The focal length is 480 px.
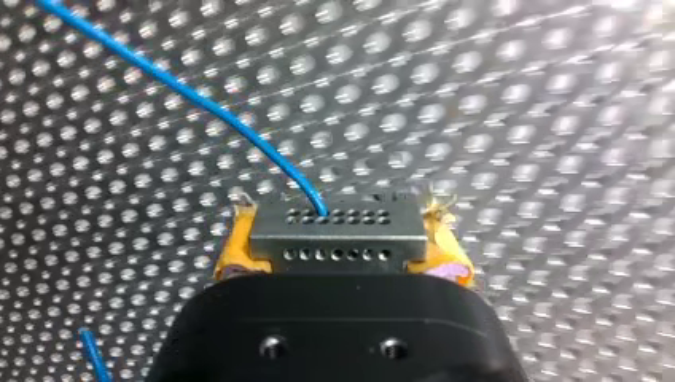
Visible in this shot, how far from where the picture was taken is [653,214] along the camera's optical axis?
23.3 cm

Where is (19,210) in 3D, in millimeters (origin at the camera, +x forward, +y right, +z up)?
(334, -221, -10)

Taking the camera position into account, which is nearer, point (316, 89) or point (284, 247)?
point (284, 247)

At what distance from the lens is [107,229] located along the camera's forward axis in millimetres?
321

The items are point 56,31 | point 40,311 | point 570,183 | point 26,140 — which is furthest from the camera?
point 40,311

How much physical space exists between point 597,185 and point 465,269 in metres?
0.152

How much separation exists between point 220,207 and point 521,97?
181 mm

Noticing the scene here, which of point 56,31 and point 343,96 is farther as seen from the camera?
point 56,31

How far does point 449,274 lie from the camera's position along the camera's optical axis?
119 mm

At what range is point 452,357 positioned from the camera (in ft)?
0.241

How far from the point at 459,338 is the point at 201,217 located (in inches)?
9.66

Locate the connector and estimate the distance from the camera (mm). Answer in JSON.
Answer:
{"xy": [338, 241], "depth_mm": 115}

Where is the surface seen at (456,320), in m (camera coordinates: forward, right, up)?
(0.080, 0.020, -0.021)

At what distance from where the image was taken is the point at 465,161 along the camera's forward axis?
0.808 feet

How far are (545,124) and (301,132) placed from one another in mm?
124

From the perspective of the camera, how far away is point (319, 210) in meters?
0.122

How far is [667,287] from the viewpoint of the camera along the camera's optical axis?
0.800ft

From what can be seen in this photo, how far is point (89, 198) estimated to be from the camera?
315 millimetres
